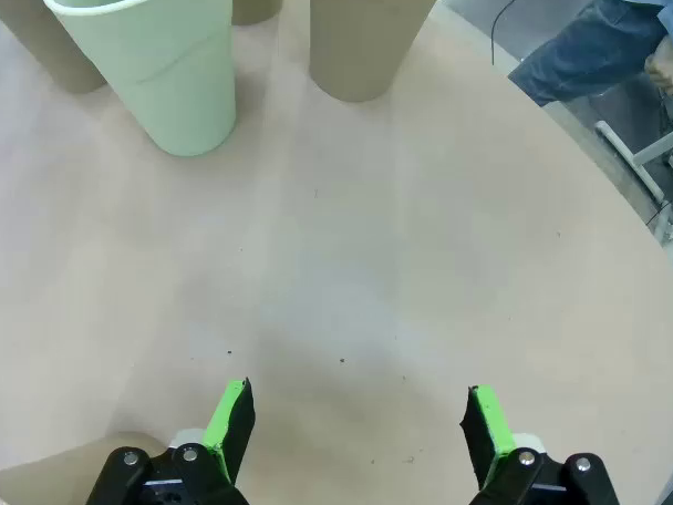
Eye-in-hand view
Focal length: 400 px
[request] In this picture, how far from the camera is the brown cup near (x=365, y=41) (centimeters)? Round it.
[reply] 22 centimeters
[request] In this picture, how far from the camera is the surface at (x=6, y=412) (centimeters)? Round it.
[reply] 21 centimeters
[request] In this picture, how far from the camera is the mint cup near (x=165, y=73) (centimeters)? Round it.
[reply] 16 centimeters
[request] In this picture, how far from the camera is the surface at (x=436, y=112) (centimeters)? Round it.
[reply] 30 centimeters
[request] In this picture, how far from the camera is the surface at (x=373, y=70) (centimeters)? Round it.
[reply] 25 centimeters
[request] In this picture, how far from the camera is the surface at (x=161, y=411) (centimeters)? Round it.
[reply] 23 centimeters
